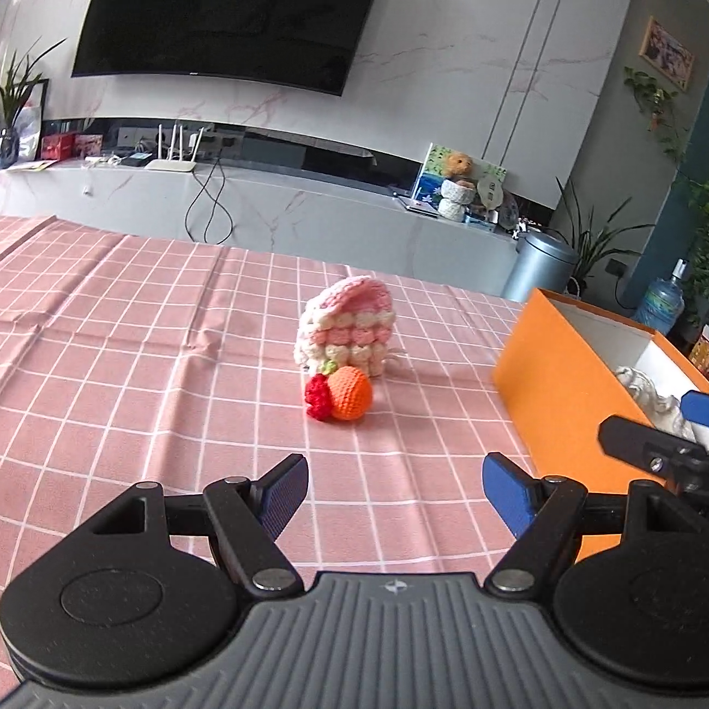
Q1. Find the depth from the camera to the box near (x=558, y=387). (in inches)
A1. It's 13.1 inches away.

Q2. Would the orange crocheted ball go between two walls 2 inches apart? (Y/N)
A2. Y.

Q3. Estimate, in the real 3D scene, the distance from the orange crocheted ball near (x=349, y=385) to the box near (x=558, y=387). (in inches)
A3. Roughly 7.0 inches in a straight line.

